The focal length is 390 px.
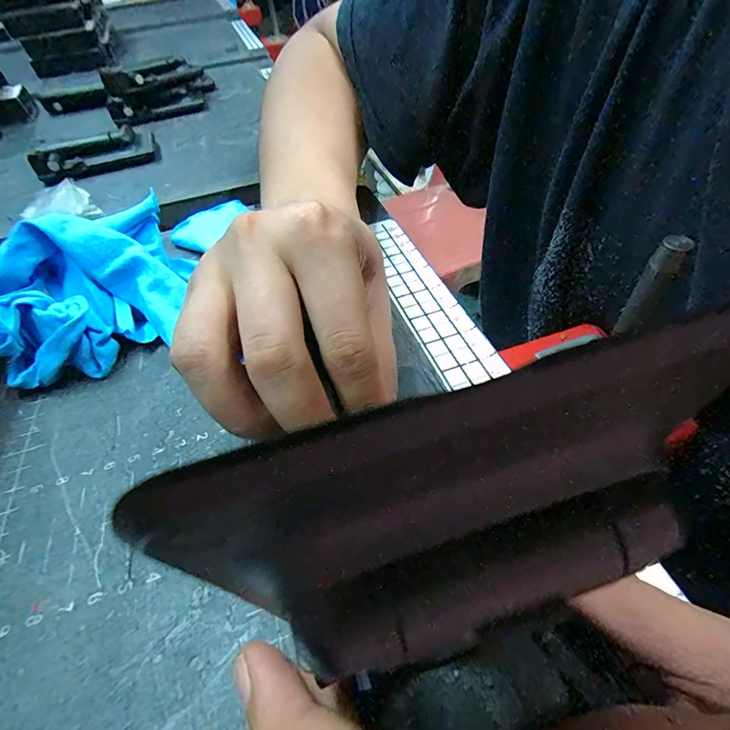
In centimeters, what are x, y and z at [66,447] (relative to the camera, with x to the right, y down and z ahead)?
(-13.7, 3.8, 18.0)

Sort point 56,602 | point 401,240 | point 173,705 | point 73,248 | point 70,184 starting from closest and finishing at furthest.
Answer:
point 173,705, point 56,602, point 73,248, point 401,240, point 70,184

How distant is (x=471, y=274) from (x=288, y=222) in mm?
839

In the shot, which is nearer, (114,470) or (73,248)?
(114,470)

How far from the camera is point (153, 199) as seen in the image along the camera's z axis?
0.729ft

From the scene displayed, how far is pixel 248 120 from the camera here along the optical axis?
44.7 cm

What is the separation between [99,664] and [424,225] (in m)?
1.164

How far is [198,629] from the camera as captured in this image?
5.09 inches

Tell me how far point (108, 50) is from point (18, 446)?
904 millimetres

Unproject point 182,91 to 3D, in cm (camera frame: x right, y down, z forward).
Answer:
(-22.5, -33.8, 48.5)

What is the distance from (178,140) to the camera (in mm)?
424

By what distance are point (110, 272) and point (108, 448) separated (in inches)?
3.79

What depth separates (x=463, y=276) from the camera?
35.69 inches

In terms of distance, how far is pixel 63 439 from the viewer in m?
0.183

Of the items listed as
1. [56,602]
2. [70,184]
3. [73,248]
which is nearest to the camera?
[56,602]

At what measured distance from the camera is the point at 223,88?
1.769 ft

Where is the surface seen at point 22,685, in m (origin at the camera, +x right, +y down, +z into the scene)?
(-0.107, 0.101, 0.123)

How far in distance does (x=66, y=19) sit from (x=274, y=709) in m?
0.964

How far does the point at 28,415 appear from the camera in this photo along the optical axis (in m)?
0.195

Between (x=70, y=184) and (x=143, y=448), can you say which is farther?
(x=70, y=184)

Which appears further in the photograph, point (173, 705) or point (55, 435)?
point (55, 435)

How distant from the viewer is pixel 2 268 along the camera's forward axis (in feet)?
0.638

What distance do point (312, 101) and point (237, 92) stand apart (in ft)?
1.109
